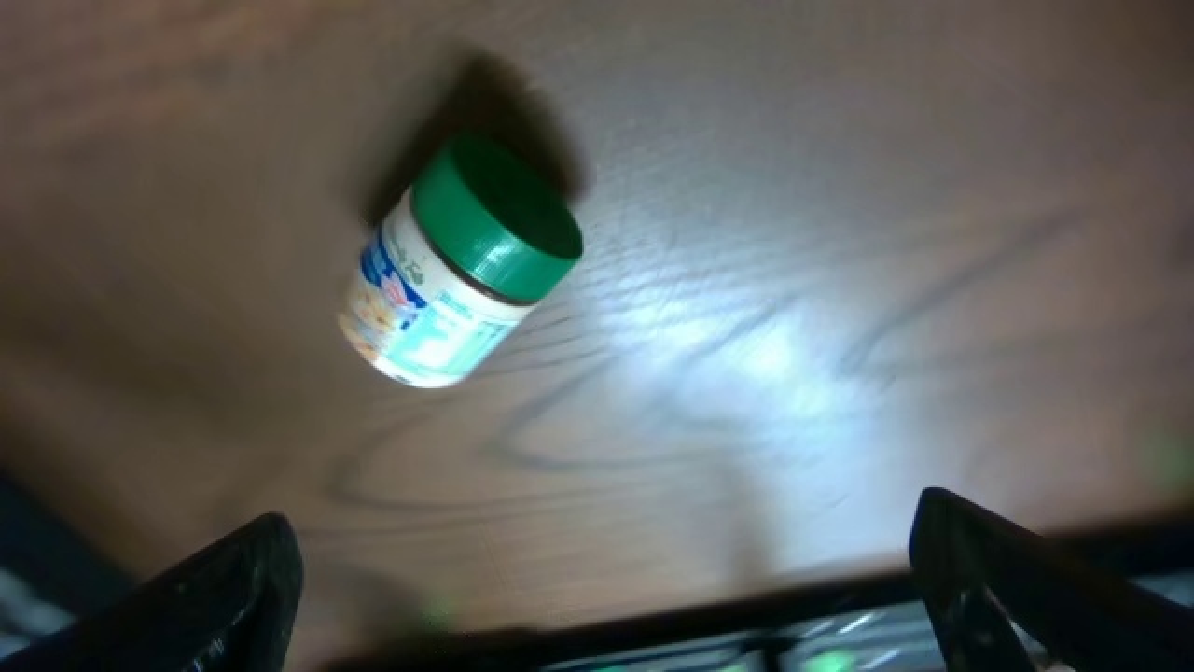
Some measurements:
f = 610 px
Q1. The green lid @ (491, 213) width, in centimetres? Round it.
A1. About 6 centimetres, judging by the image.

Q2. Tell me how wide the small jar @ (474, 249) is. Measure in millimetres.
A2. I'd put it at 62 millimetres.

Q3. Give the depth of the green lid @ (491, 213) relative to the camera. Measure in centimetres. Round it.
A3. Around 21 centimetres.

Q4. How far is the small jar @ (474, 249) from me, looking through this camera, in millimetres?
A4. It's roughly 211 millimetres from the lens.

